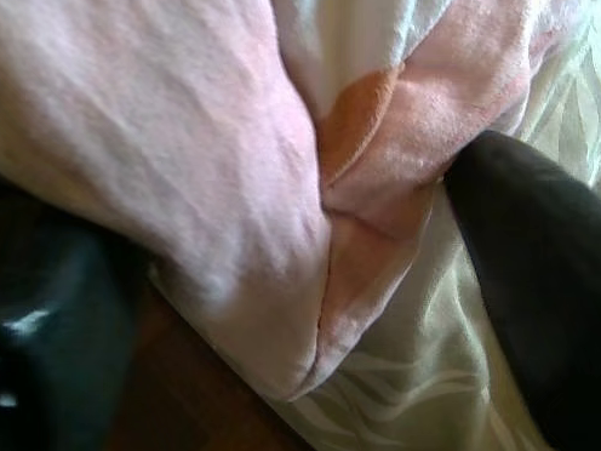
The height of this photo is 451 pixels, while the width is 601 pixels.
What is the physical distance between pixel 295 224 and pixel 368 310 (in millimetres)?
32

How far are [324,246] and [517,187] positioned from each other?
0.034 meters

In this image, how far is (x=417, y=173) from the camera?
0.088m

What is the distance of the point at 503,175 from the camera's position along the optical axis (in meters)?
0.079

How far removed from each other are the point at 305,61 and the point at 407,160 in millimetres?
26

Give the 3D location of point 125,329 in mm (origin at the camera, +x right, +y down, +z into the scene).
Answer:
(-25, 15, 70)

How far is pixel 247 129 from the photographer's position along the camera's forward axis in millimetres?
62

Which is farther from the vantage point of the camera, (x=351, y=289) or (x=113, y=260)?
(x=351, y=289)

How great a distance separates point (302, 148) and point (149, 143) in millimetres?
25

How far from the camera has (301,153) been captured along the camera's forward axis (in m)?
0.074

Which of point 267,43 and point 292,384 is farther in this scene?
point 292,384

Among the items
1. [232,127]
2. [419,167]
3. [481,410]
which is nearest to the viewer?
[232,127]

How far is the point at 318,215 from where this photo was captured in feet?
0.277

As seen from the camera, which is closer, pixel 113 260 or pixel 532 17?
pixel 113 260

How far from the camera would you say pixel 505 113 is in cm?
9.5

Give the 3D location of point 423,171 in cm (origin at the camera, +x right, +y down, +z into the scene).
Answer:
(2.2, -1.0, 8.8)

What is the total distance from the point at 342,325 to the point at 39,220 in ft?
0.199

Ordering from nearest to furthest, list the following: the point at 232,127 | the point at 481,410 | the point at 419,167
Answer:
the point at 232,127 < the point at 419,167 < the point at 481,410

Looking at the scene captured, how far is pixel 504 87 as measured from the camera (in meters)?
0.092

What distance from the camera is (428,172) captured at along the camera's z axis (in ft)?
0.292

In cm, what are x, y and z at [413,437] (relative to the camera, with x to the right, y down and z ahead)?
(4.0, 7.4, 17.4)

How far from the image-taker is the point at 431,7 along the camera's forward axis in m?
0.075

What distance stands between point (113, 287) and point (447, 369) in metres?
0.119
